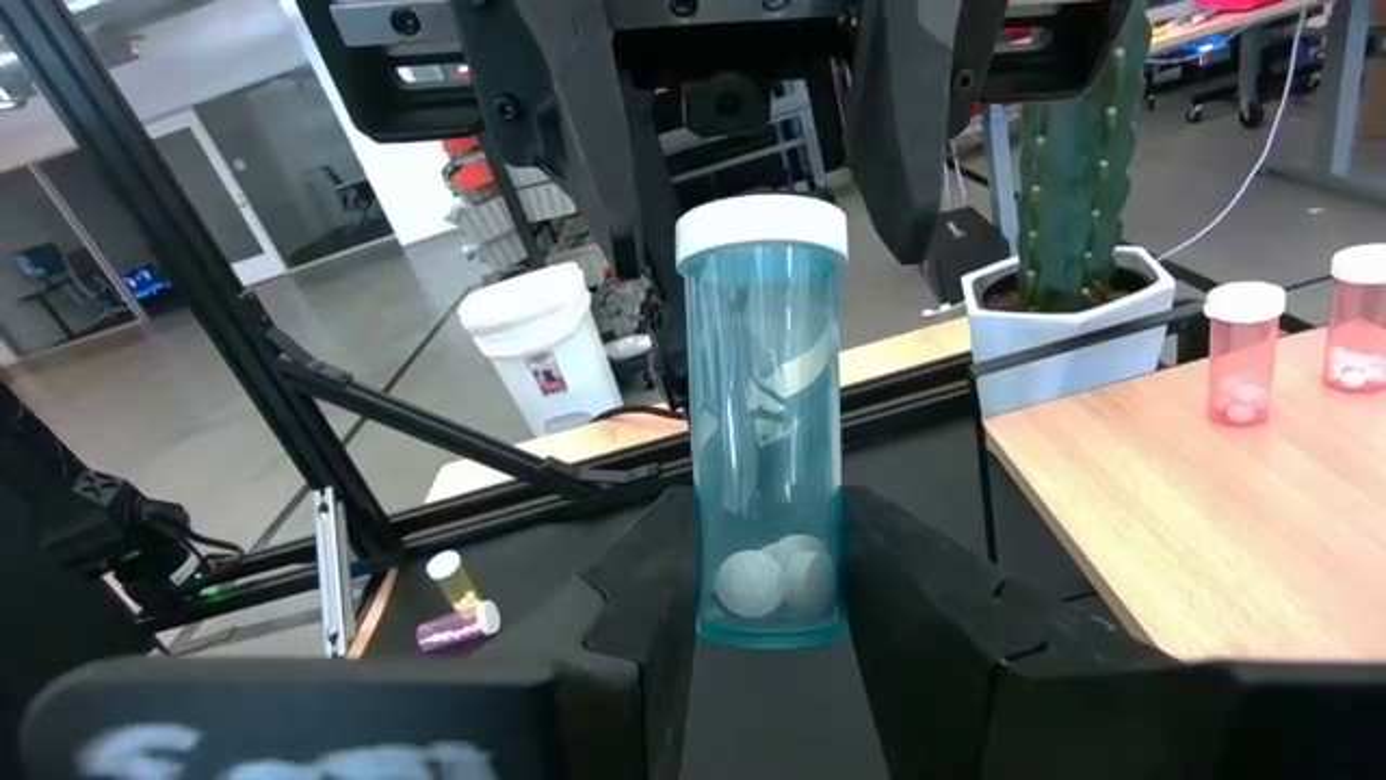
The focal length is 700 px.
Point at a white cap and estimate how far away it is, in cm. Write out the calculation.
Pixel: (752, 217)
Edge pixels: (675, 230), (844, 226)
Size in pixels = √((844 - 675)² + (230 - 226)²) = 169 px
Physical size ≈ 2.6 cm
Depth = focal length × physical size / size in pixels = 700 × 2.6 / 169 = 10.8 cm
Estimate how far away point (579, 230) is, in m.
2.89
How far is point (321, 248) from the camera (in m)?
5.10
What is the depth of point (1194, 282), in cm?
228.4
